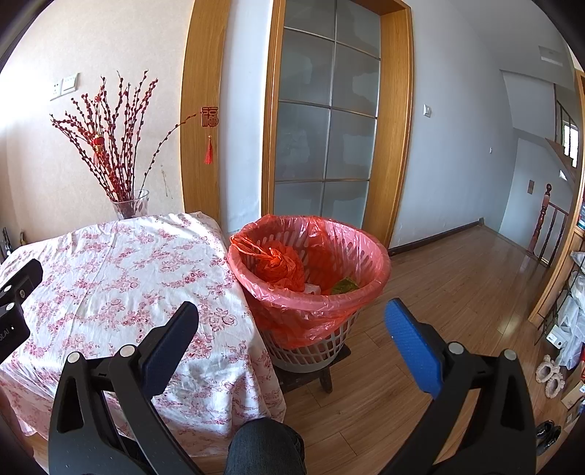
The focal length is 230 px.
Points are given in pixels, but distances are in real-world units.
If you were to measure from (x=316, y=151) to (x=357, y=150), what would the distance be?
0.35 m

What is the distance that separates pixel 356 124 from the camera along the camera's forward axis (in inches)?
55.80

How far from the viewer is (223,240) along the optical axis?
0.42 metres

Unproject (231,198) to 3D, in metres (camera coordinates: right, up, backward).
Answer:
(-0.271, 0.174, -0.985)

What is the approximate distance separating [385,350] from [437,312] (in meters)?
0.51

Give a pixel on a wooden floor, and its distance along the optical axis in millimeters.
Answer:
(457, 292), 1311 millimeters

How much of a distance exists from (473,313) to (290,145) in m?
1.66

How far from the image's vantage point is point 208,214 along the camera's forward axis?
3.120ft

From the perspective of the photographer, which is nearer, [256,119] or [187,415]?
[187,415]

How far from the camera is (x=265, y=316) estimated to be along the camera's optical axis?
30.3 centimetres

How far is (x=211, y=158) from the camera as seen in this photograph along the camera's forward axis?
61.7 centimetres

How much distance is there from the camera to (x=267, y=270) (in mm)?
370

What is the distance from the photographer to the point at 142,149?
28.05 inches

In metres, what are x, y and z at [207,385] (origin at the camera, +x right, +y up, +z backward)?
(-0.101, -0.176, -0.213)

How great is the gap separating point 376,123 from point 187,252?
1628mm

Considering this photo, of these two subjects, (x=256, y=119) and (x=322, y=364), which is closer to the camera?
(x=322, y=364)

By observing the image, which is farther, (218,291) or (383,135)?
(383,135)

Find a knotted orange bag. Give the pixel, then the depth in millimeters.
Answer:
[279,266], 372 millimeters

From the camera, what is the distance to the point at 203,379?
20.7cm
